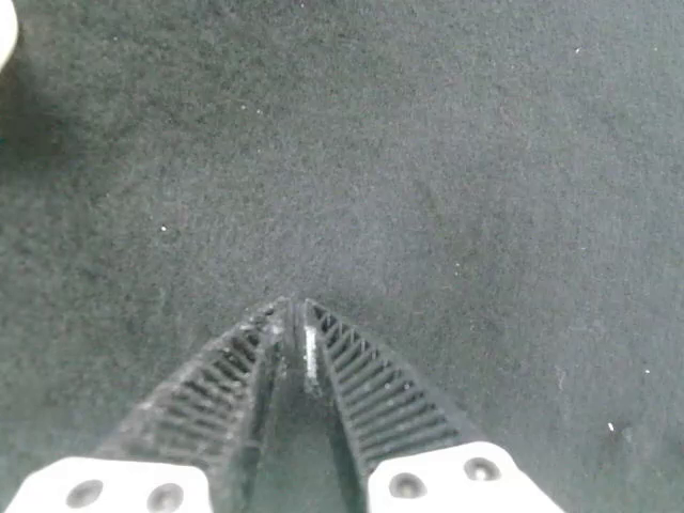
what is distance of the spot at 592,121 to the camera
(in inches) 7.9 inches.
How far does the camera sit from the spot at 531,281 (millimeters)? 180 millimeters.
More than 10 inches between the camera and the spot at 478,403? No.
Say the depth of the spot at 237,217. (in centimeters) 14.7 centimeters.
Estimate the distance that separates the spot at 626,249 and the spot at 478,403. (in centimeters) 9.3 centimeters.
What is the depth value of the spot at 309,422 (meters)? 0.137 meters.
